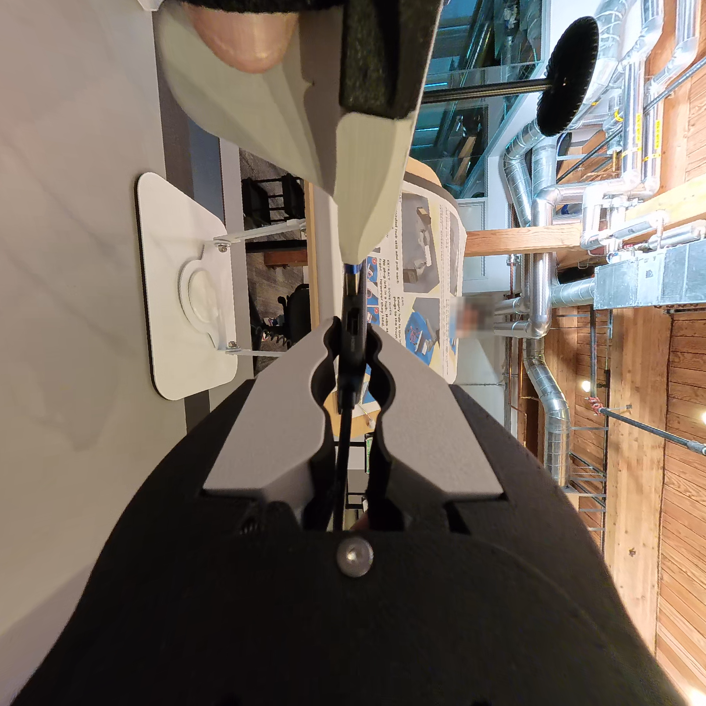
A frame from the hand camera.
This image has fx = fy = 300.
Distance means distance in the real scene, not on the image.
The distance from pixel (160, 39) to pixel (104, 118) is 27 centimeters.
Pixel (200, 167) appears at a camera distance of 38 centimeters.
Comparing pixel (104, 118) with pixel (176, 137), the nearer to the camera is pixel (104, 118).
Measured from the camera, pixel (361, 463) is 346 centimeters away.
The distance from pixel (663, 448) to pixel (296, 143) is 377 centimeters.
